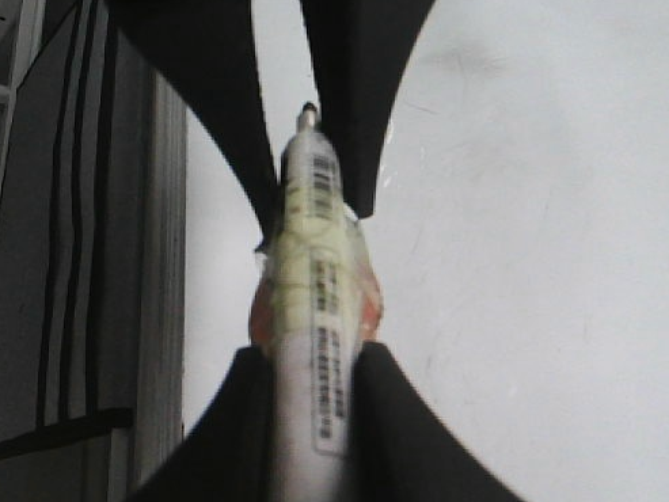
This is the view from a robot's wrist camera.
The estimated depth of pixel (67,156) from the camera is 20.9 in.
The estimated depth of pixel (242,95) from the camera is 4.9 in.
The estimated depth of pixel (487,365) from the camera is 11.2 in.
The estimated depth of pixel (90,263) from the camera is 18.2 in.
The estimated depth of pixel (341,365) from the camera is 4.2 in.
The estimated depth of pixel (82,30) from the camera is 22.5 in.
